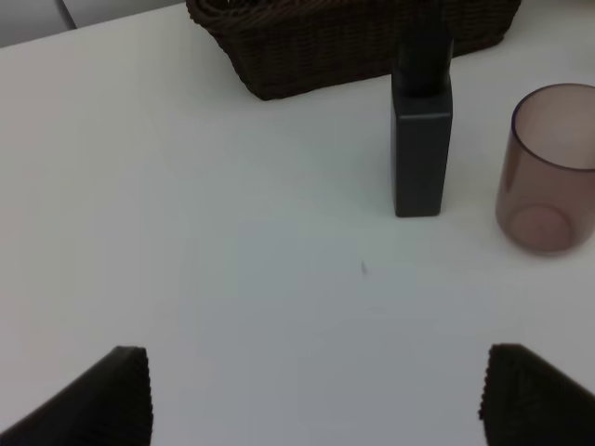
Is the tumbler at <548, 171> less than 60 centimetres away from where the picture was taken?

yes

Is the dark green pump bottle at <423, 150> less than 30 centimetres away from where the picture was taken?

no

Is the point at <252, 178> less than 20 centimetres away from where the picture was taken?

no

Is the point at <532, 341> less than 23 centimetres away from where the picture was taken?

no

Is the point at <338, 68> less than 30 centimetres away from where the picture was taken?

no

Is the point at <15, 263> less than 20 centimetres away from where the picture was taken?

no

